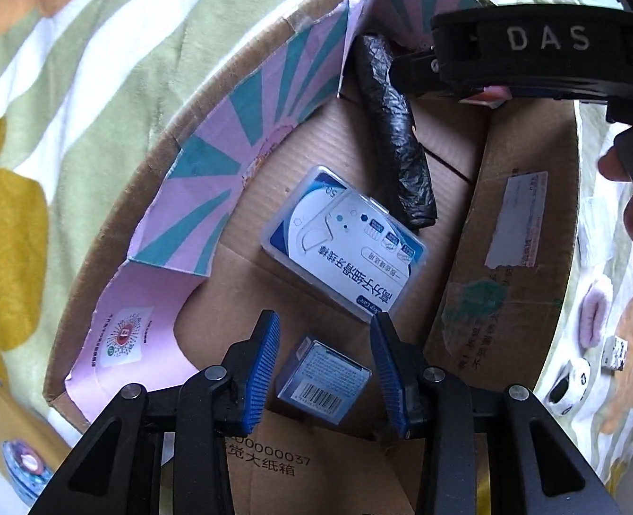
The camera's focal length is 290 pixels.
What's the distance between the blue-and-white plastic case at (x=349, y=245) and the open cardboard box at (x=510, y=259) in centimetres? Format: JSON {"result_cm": 10}
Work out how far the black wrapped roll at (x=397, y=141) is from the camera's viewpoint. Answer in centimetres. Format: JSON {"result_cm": 18}
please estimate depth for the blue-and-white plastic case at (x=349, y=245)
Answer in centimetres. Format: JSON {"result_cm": 15}
